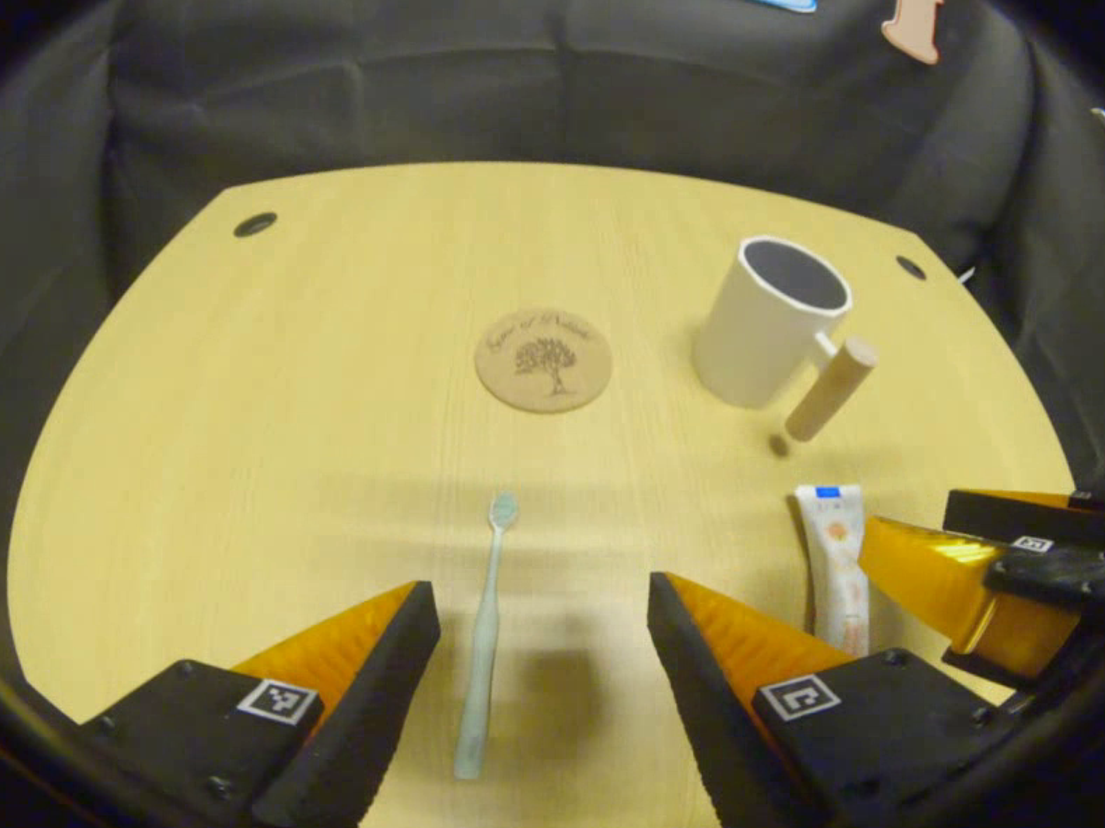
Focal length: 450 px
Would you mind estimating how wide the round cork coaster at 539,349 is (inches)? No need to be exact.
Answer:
about 4 in
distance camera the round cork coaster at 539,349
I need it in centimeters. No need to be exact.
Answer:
about 31 cm
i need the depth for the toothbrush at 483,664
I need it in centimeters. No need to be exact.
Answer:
about 19 cm
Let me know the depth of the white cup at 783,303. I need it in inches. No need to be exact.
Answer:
about 9 in
